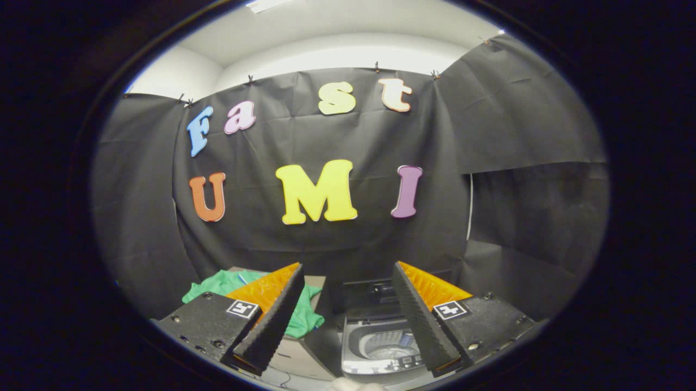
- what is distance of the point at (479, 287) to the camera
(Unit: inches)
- The point at (479, 287) sits about 23.9 in away.
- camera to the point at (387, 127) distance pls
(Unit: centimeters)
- It's about 76.6 cm away.
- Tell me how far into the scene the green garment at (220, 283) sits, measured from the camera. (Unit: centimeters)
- The camera is 32.6 cm from the green garment at (220, 283).
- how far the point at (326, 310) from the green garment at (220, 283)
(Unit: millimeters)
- It comes to 336 mm.
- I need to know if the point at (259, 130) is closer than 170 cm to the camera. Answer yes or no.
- Yes.
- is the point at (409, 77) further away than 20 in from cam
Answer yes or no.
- Yes.
